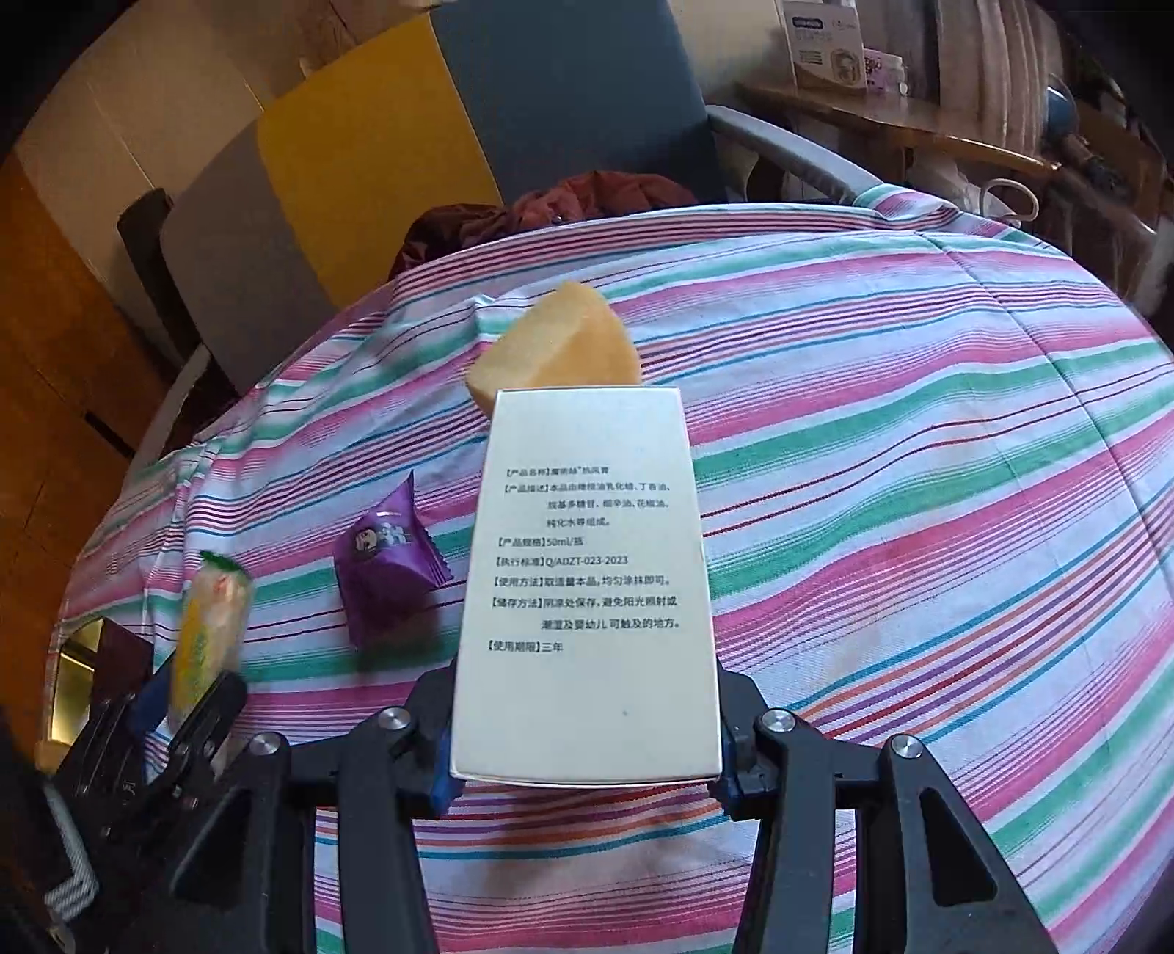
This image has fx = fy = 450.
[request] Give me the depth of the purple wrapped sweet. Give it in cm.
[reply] 15.5 centimetres, roughly.
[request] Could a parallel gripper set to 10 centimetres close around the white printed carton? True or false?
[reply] true
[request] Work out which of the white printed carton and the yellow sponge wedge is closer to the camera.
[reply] It looks like the white printed carton is nearer.
